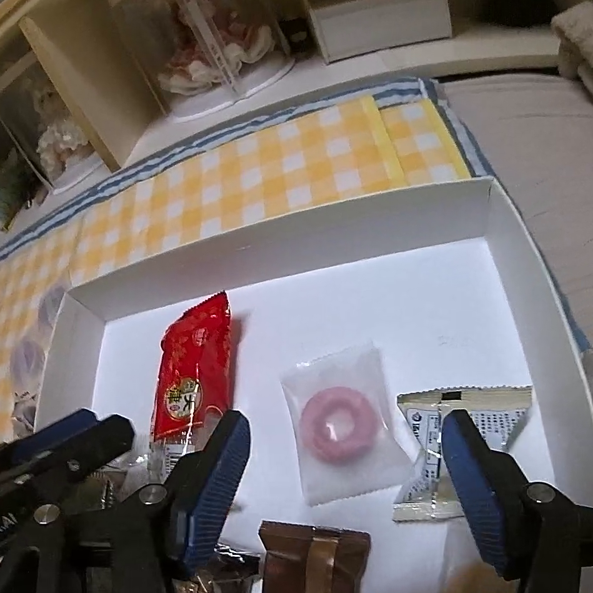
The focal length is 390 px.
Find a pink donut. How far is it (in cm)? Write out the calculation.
Pixel: (335, 399)
Opposite edges: (326, 462), (350, 388)
Span in pixels = sqrt((350 - 326)^2 + (462 - 388)^2) = 78 px
True span ≈ 4.0 cm
Distance from the camera = focal length * true span / span in pixels = 390 * 4.0 / 78 = 20.0 cm
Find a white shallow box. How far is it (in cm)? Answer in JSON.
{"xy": [436, 272], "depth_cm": 21.9}
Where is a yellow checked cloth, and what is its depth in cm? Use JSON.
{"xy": [352, 148], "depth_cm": 27.5}
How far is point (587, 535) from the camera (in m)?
0.061
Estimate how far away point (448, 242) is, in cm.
22.5
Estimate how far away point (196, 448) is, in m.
0.175
